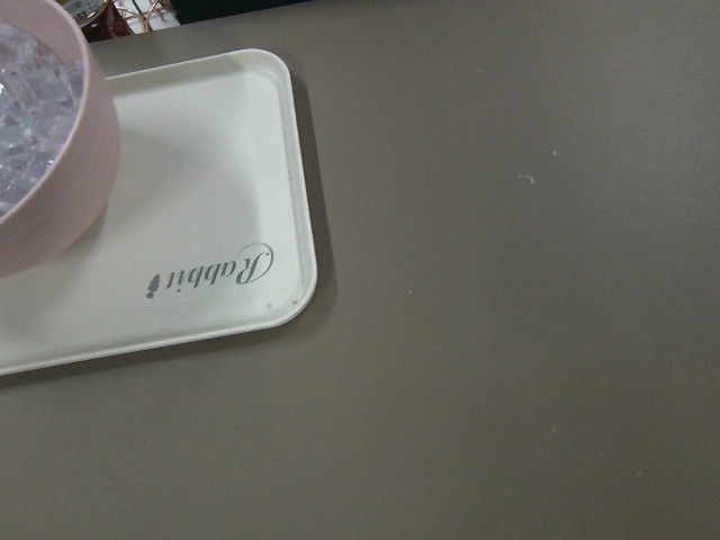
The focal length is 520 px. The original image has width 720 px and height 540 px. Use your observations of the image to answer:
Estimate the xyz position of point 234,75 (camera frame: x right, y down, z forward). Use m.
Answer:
(-0.097, -0.152, 0.402)

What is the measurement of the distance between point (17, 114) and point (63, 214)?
10.1 centimetres

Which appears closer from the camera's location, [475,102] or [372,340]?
[372,340]

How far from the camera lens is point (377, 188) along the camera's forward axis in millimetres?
357

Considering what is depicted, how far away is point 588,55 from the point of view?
37.3cm

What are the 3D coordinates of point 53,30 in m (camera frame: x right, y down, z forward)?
(-0.194, -0.153, 0.328)

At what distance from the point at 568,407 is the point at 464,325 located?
74 millimetres

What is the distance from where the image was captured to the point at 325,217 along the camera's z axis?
355 mm

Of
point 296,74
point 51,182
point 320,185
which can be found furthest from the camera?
point 296,74

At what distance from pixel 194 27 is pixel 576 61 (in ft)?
0.99

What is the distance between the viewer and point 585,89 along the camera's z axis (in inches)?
14.31

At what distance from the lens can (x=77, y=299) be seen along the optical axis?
1.145 feet

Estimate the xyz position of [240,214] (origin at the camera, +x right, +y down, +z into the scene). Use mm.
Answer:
(-82, -40, 359)

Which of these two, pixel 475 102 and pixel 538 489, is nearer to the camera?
pixel 538 489

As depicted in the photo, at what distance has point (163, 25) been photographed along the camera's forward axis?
17.23 inches

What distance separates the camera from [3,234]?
0.27 meters

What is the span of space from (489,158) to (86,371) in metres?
0.30

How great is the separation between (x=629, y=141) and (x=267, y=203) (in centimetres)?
24.6

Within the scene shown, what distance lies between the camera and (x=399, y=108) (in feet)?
1.24

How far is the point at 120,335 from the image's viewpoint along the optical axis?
1.101ft

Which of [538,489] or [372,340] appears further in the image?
[372,340]

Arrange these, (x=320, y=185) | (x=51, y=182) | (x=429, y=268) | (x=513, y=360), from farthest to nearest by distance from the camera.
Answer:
(x=320, y=185)
(x=429, y=268)
(x=513, y=360)
(x=51, y=182)

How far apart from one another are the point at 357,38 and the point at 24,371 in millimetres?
336
